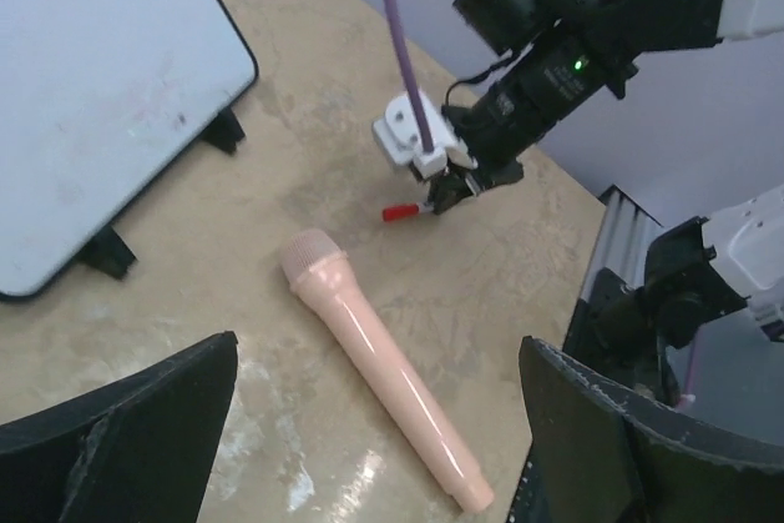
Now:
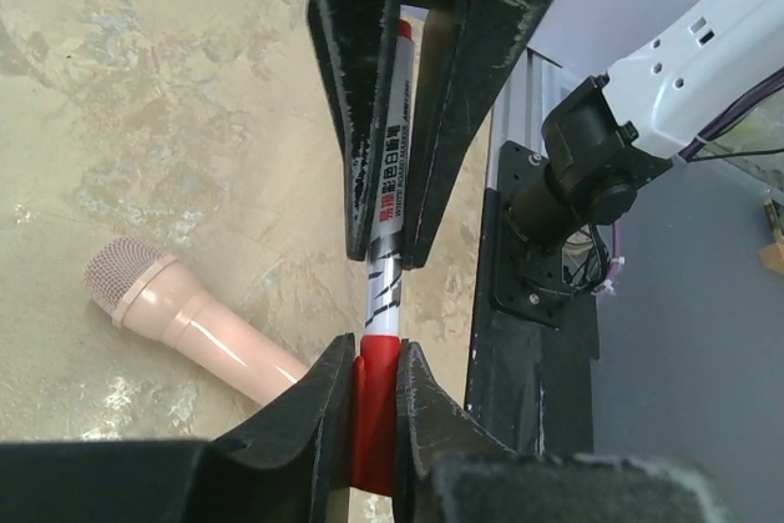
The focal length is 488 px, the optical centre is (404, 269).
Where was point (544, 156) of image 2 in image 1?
[634, 287]
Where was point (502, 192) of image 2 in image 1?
[592, 306]
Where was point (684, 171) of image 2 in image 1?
[768, 348]
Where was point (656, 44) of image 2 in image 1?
[753, 201]
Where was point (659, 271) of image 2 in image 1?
[727, 423]
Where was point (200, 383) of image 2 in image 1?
[329, 356]
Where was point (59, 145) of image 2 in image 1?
[283, 165]
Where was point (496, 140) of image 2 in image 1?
[595, 264]
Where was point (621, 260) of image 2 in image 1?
[691, 397]
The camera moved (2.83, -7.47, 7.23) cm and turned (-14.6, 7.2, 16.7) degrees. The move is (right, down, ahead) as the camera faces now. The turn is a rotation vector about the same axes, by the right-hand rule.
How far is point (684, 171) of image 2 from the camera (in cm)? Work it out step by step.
Same point in image 1: (768, 348)
Lens distortion: small
Corrected for the turn = (768, 348) rotated by (14.6, -7.2, -16.7) degrees = (675, 130)
Disparity in y = 130 - 171 = -41 px
Pixels from centre = 130 - 269 = -139 px
Depth = (focal length · move down - pixels from centre · move ahead) / disparity = (488 · (-7.47) - (-139) · 7.23) / (-41) = (-3645.36 - (-1004.97)) / (-41) = -2640.39 / (-41) = 64.4 cm
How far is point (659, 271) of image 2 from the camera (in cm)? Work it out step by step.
Same point in image 1: (727, 423)
Lens distortion: small
Corrected for the turn = (727, 423) rotated by (14.6, -7.2, -16.7) degrees = (650, 209)
Disparity in y = 209 - 271 = -62 px
Pixels from centre = 209 - 269 = -60 px
Depth = (focal length · move down - pixels from centre · move ahead) / disparity = (488 · (-7.47) - (-60) · 7.23) / (-62) = (-3645.36 - (-433.8)) / (-62) = -3211.56 / (-62) = 51.8 cm
